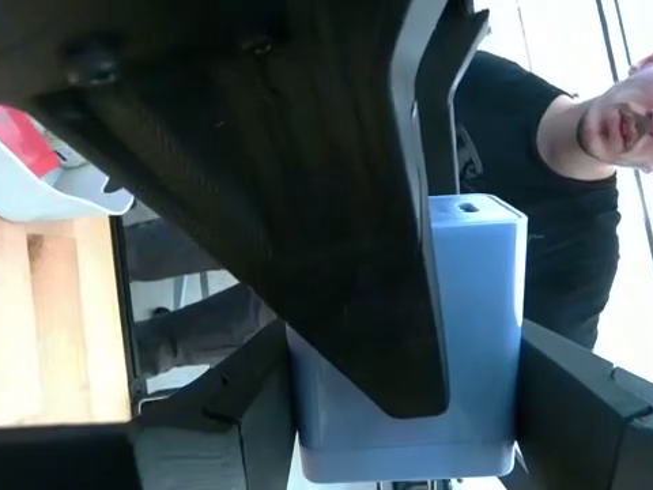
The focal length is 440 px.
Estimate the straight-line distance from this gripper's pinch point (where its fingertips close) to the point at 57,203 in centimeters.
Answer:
28.3

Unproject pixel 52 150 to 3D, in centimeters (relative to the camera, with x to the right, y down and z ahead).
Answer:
(-21.9, -7.6, 36.5)

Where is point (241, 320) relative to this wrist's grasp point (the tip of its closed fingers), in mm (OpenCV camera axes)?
(-190, 135, 805)

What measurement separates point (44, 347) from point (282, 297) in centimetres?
34.3

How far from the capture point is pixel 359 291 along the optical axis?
0.07m

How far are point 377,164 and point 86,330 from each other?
15.50 inches

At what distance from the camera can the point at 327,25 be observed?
5.1 centimetres

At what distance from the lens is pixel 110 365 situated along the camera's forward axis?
0.40m

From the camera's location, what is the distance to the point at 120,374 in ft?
1.34

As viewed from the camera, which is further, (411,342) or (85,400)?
(85,400)

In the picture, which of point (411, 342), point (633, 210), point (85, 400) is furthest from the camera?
point (633, 210)

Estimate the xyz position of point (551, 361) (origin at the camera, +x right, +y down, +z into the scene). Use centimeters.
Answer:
(3.9, 2.0, 7.4)

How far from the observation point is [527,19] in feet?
8.50

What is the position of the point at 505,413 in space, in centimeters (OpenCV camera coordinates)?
(3.5, 3.3, 8.3)

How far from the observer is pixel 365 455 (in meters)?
0.09

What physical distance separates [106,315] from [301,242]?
39.9 cm

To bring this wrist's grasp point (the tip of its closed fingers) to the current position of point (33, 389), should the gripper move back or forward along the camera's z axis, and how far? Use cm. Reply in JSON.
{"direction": "forward", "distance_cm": 21.5}

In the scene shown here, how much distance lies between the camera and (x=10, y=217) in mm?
323

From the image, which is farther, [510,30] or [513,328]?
[510,30]

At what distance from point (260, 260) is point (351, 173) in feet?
0.06

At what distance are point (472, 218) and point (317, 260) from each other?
3.1cm

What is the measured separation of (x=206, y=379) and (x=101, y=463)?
0.117ft

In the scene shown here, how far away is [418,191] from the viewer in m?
0.06

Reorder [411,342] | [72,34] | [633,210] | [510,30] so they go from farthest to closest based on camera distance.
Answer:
[510,30] > [633,210] > [411,342] > [72,34]

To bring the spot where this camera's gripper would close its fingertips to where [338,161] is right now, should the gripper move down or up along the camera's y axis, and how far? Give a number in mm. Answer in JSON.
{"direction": "up", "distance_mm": 31}

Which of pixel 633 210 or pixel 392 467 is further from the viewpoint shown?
pixel 633 210

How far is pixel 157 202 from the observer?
0.06 meters
